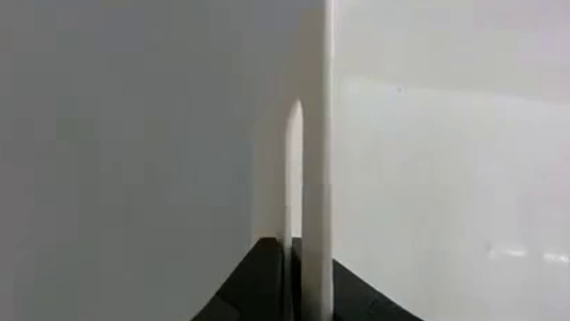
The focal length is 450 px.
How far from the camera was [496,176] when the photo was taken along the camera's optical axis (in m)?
0.223

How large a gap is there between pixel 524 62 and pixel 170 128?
0.656 feet

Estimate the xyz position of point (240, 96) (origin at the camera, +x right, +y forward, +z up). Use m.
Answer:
(-0.032, 0.315, 0.044)

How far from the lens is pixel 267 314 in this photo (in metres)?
0.068

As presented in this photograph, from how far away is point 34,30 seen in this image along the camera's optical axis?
0.261 metres

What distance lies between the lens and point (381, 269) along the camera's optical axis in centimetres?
19.3

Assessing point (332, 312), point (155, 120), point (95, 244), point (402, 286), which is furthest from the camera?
point (155, 120)

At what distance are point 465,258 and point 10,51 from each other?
0.883 feet

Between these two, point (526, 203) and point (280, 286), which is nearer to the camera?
point (280, 286)

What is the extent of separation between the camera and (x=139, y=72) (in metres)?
0.285

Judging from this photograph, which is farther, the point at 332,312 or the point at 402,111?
the point at 402,111

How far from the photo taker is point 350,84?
0.208 metres

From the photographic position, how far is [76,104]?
0.265 meters

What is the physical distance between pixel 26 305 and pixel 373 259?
192 mm

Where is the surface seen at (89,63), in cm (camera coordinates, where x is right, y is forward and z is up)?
(-12.1, 27.2, 6.0)

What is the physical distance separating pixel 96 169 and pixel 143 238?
5.1 cm

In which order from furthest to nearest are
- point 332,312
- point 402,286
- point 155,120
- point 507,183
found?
point 155,120
point 507,183
point 402,286
point 332,312

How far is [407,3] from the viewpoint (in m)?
0.187

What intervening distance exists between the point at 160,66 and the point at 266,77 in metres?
0.076

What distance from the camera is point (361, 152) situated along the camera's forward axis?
0.202 metres

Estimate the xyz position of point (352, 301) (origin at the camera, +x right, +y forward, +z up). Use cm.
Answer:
(1.1, 7.2, -2.3)

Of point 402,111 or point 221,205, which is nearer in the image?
point 402,111

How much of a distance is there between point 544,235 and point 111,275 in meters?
0.236
